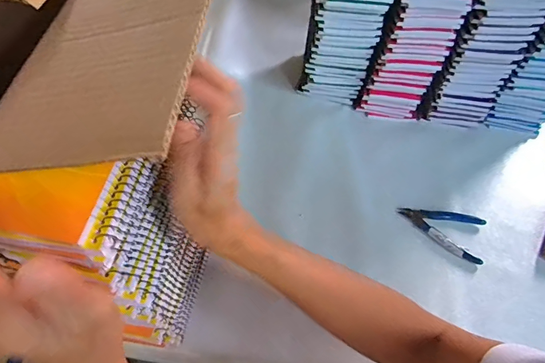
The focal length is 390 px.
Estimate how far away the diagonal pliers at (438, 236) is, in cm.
55.6
